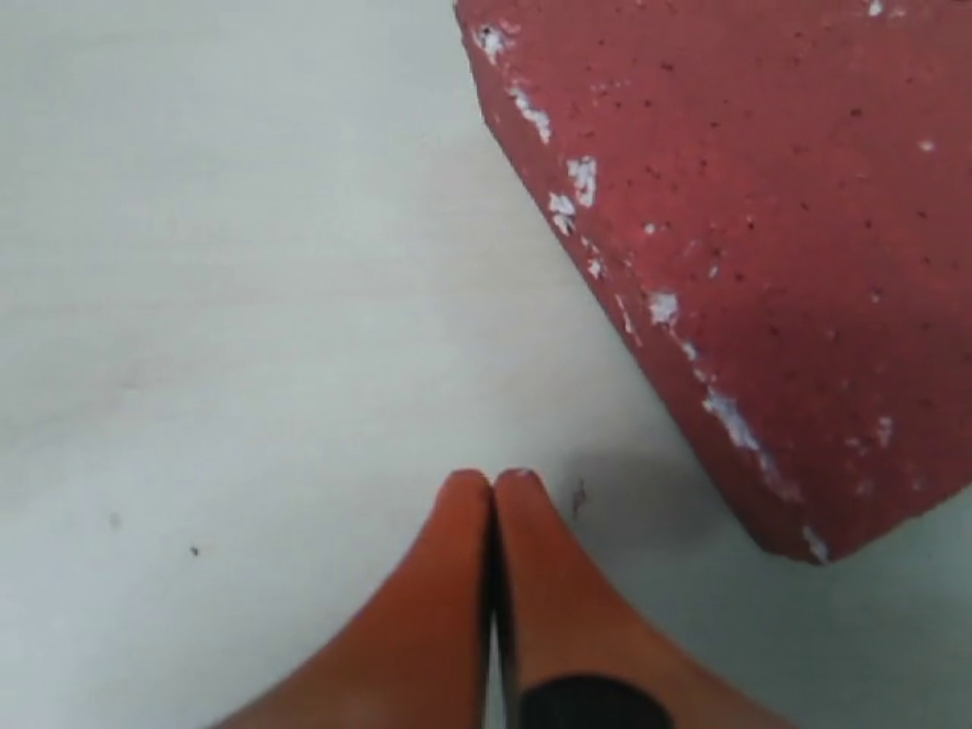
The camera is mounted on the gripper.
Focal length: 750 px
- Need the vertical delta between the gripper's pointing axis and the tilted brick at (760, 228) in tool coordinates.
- Should be 4.5 centimeters up.
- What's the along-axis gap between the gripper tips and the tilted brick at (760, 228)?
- It's 1.9 centimeters.
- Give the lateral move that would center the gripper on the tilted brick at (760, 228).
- Something like 4.3 centimeters to the right.
